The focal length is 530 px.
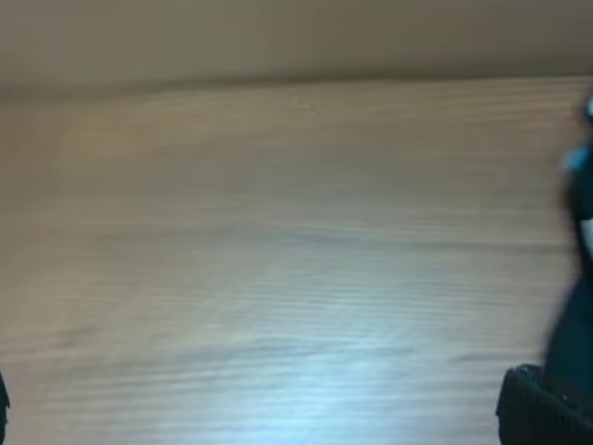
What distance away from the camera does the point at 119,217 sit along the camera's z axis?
481mm

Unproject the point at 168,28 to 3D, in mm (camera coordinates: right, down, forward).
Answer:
(-115, -173, 457)

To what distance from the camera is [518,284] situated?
17.06 inches

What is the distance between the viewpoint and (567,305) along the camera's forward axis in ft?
1.351

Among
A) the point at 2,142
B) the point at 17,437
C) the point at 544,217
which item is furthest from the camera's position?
the point at 2,142

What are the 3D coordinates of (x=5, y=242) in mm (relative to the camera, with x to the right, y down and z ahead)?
(-275, 19, 478)

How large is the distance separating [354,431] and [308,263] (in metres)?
0.134

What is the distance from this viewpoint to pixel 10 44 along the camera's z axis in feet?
1.570

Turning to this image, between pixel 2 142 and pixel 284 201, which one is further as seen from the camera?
pixel 2 142

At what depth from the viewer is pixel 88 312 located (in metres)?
0.445

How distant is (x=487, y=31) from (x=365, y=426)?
344 mm

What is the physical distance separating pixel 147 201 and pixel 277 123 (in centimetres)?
14.6

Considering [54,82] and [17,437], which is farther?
[54,82]

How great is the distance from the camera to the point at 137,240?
47.0 cm

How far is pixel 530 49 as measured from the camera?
493mm

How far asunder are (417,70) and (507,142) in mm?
110

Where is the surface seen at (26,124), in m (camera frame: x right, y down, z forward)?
(-0.287, -0.104, 0.534)

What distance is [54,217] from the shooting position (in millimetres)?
485

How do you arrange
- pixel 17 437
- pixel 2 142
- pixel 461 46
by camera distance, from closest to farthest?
pixel 17 437 → pixel 461 46 → pixel 2 142

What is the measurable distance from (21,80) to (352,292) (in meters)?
0.411

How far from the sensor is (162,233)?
18.56 inches

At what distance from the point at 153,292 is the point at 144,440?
117 mm

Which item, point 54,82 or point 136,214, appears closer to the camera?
point 136,214
